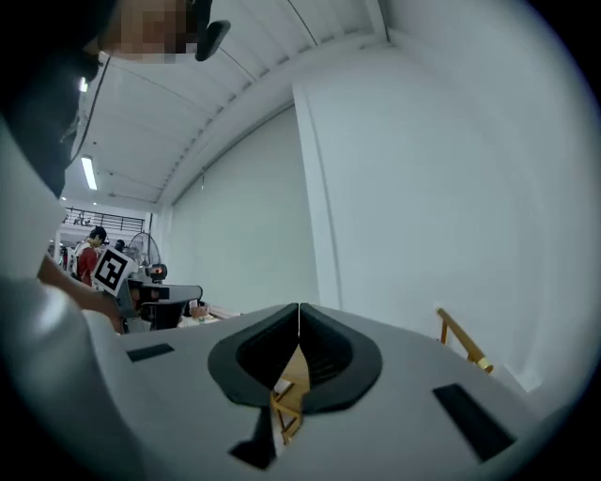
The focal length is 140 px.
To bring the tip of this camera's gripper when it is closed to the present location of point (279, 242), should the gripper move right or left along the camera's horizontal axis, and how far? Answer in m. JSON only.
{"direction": "left", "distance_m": 0.147}

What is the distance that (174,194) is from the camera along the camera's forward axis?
2.322 m

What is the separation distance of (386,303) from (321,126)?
1011 millimetres

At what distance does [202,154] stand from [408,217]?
236.2cm

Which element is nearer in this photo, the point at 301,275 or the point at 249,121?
the point at 301,275

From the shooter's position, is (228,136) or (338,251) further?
(228,136)

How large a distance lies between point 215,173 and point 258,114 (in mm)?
909

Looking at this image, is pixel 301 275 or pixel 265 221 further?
pixel 265 221

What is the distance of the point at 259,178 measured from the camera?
1.159m

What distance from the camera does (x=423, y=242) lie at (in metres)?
0.469

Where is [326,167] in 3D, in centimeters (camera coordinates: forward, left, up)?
(70.3, -13.2, 36.5)

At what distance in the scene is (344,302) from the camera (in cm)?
60.7

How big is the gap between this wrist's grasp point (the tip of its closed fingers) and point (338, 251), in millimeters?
566

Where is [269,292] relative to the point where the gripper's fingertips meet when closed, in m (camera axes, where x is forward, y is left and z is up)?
(0.895, 0.232, -0.363)

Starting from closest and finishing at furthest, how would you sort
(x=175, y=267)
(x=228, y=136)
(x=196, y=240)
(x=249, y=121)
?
(x=249, y=121) → (x=228, y=136) → (x=196, y=240) → (x=175, y=267)

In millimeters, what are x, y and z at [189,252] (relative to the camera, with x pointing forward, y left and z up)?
(1826, 1699, -236)

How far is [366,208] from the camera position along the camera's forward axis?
0.595 m

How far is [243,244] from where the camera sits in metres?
1.178

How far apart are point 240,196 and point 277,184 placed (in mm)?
443

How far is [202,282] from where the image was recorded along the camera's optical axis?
1555mm

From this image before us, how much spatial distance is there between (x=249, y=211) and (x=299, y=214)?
0.503 metres

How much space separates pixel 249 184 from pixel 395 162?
1.142 meters

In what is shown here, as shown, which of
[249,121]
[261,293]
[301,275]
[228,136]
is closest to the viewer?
[301,275]

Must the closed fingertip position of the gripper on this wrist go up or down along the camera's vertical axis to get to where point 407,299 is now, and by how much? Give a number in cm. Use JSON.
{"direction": "down", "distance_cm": 20.6}

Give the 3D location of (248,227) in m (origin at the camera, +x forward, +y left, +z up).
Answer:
(1.164, 0.449, 0.076)

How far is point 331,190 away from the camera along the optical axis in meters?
0.682

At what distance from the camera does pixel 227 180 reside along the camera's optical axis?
4.654ft
